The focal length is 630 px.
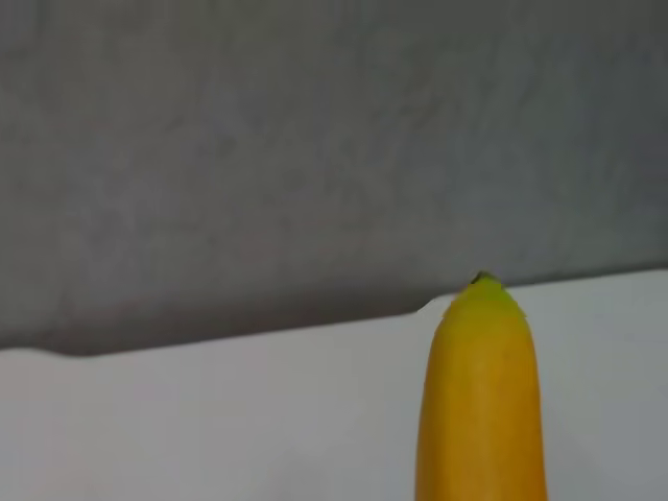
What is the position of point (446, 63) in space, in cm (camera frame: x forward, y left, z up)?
(52.0, -9.7, 15.5)

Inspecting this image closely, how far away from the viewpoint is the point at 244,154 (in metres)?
0.51

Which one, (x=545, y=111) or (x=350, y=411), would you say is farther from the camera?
(x=545, y=111)

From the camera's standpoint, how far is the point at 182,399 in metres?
0.48

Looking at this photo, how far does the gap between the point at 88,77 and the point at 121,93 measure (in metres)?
0.02

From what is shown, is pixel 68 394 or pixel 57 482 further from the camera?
pixel 68 394

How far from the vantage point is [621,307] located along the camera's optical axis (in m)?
0.67

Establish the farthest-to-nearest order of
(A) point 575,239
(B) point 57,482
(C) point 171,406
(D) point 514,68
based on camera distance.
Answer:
1. (A) point 575,239
2. (D) point 514,68
3. (C) point 171,406
4. (B) point 57,482

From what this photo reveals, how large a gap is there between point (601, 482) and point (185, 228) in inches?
14.58

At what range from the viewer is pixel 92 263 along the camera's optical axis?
0.52 metres

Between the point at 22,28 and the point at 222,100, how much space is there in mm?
139

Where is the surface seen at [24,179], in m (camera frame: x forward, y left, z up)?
(0.467, 0.220, 0.054)

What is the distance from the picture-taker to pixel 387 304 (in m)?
0.65

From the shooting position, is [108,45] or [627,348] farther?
[627,348]

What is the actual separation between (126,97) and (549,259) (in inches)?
18.31

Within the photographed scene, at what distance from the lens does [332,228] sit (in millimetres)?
580

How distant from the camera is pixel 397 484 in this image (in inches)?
16.95

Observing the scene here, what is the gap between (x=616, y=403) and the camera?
53.1 cm

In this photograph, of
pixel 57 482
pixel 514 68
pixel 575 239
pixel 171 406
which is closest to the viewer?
pixel 57 482

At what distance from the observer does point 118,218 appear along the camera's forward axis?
20.01 inches

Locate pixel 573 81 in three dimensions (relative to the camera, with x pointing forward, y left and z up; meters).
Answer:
(0.568, -0.218, 0.152)

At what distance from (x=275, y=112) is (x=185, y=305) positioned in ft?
0.64

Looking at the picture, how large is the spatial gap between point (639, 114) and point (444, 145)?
204 mm
